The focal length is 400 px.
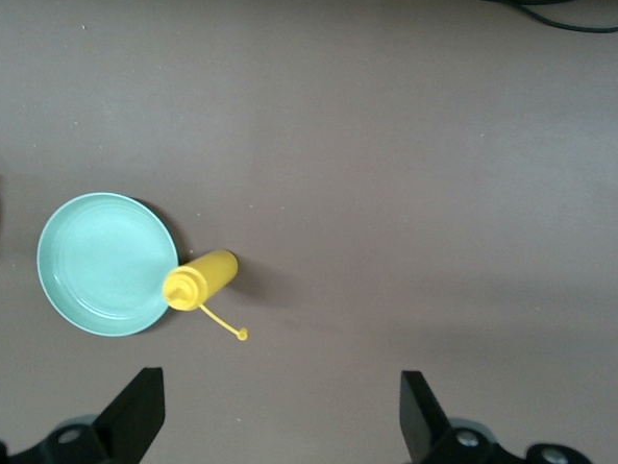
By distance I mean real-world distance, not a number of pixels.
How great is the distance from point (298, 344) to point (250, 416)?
13.3 cm

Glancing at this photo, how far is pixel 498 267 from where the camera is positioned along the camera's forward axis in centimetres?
53.4

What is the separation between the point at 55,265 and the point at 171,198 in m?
0.19

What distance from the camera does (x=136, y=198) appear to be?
55.7 centimetres

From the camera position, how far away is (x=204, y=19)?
523 mm

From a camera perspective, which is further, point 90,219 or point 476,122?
point 90,219

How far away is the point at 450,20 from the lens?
504mm

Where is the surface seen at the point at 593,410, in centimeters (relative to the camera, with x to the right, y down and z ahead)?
(39.2, 24.6, 54.7)

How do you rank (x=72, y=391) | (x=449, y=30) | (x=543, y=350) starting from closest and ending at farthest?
(x=449, y=30) < (x=543, y=350) < (x=72, y=391)

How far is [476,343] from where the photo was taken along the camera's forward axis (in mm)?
548

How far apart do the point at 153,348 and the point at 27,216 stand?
0.26m

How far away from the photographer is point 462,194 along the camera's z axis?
0.53 m

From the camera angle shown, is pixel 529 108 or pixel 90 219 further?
pixel 90 219

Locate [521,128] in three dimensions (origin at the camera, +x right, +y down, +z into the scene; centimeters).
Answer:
(27.3, -13.3, 51.3)

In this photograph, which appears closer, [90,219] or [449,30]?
[449,30]

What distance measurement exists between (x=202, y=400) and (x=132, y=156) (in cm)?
36.2

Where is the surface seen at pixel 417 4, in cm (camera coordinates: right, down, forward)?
(13.7, -28.7, 50.4)

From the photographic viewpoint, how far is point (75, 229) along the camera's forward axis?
55.8 centimetres

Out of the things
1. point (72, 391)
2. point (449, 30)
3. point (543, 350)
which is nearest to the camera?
point (449, 30)

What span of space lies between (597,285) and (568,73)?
0.912 ft

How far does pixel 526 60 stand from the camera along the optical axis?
1.652 feet

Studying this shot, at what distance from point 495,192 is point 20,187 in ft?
2.14

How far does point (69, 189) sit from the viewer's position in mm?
563
